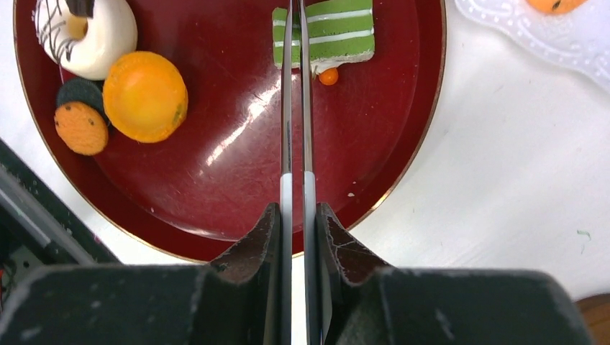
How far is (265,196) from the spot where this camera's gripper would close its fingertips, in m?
0.102

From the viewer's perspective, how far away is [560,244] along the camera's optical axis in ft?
0.741

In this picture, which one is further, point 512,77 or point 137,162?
point 137,162

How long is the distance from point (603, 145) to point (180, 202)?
313mm

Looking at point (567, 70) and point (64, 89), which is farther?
point (64, 89)

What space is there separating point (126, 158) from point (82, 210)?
73 millimetres

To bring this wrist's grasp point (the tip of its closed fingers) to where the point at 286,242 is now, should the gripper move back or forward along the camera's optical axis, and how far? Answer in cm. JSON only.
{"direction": "back", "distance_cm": 2.6}

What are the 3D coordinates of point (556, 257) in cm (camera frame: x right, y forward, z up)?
(18.7, 22.8, -6.2)

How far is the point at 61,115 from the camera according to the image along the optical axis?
23.5 centimetres

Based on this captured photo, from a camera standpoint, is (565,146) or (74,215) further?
(74,215)

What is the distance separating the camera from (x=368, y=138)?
8.95 inches

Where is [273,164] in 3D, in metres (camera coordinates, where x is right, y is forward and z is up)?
(-0.023, 0.241, 0.007)

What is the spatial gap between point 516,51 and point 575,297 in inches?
7.39

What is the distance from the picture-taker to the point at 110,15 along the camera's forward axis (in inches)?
8.21

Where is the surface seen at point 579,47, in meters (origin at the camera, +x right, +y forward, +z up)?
(0.175, 0.195, 0.080)

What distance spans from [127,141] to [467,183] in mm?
268

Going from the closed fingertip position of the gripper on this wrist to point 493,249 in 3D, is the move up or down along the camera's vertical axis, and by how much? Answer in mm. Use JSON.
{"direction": "down", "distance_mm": 41}

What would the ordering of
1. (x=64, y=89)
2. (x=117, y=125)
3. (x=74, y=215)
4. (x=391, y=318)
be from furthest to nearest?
(x=74, y=215) > (x=64, y=89) > (x=117, y=125) > (x=391, y=318)

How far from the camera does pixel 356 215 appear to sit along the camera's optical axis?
8.83 inches

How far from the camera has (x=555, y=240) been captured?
0.226m

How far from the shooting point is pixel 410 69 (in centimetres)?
21.4

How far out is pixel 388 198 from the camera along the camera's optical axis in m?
0.237

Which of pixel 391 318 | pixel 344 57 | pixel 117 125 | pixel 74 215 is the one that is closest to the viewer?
pixel 391 318

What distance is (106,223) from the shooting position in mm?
277

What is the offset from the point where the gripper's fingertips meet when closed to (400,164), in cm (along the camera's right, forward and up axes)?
(6.9, 6.7, 2.3)

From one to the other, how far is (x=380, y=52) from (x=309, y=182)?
0.436 feet

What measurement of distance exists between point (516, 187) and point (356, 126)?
0.123 meters
